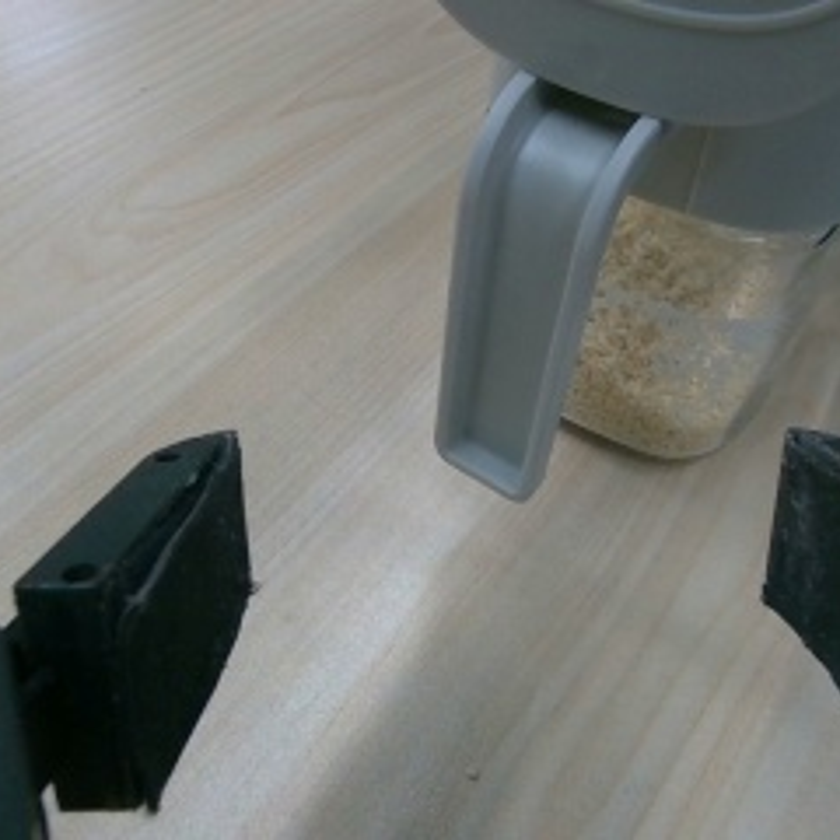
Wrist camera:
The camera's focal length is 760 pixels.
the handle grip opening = 2.2 cm.
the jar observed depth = 14.0 cm.
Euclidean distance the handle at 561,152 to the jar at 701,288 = 4.8 cm.
